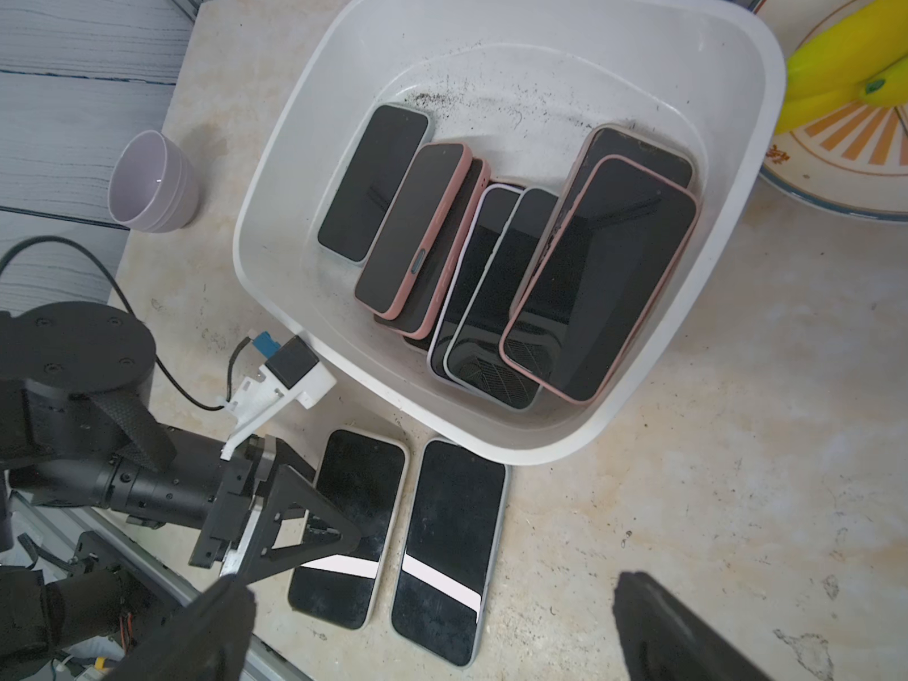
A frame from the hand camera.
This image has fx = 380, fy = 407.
Q: Where does the pink phone at pixel (433, 180) sit relative to the end effector, in its frame, along all three axes? Use a full sentence.
A: For the tool tip to get to the pink phone at pixel (433, 180), move it 5 mm left, 68 mm up and 297 mm forward.
Q: How far must the end effector move forward until its tips are level with the round white printed plate at pixel (883, 164)? Use a full sentence.
A: In the pointing direction, the distance still to close between the jaws and the round white printed plate at pixel (883, 164) is 191 mm.
Q: Are the gripper and the pink-cased phone at pixel (399, 209) aligned to within 25 mm?
A: no
Q: Am I supposed to move up or down in my camera frame to point at the round white printed plate at pixel (883, 164)? Use a full sentence.
A: Aiming the end effector at the round white printed plate at pixel (883, 164) requires, in the camera image, a move up.
